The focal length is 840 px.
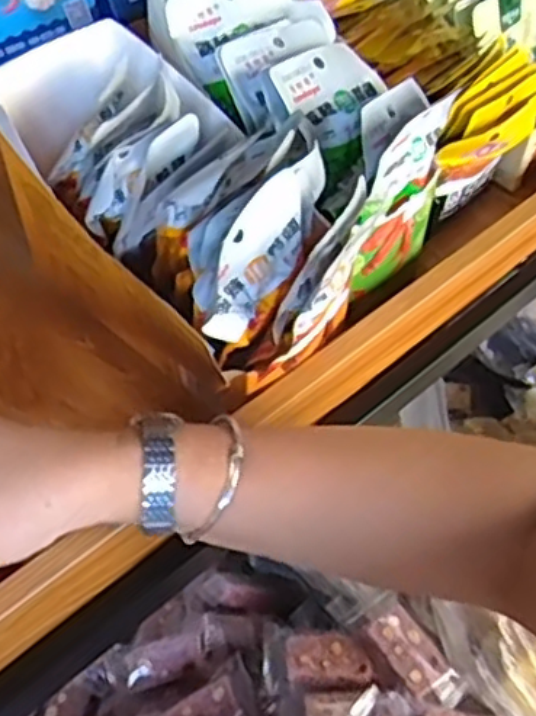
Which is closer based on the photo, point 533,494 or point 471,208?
point 533,494

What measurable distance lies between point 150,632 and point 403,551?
0.451 meters

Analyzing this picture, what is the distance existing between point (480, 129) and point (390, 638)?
373mm

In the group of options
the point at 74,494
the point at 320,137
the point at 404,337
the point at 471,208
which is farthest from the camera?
the point at 471,208

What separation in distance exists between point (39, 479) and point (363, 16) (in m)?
0.402

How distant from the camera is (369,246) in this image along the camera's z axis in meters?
0.510

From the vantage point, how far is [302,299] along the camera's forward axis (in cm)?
42.7

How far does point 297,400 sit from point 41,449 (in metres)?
0.173

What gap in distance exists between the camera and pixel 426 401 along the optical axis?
75.4 cm

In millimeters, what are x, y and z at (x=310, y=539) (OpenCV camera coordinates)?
(20, 83, 393)

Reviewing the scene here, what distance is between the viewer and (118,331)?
21.54 inches

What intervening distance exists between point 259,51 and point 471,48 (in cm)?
18.6

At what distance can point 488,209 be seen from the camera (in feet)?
2.121

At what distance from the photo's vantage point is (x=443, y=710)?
604mm

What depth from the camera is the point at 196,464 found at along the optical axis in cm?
37.5

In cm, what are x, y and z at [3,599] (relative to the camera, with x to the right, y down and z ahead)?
(-12.2, 11.1, 40.4)

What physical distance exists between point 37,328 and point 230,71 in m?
0.207

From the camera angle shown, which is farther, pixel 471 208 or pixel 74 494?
pixel 471 208

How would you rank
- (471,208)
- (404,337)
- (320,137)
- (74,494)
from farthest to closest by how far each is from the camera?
(471,208), (404,337), (320,137), (74,494)

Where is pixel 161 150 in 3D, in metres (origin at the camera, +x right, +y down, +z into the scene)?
(-0.060, -0.119, 0.476)

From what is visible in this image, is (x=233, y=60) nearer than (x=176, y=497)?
No

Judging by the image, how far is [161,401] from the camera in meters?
0.526

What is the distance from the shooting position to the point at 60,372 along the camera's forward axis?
53.5 centimetres
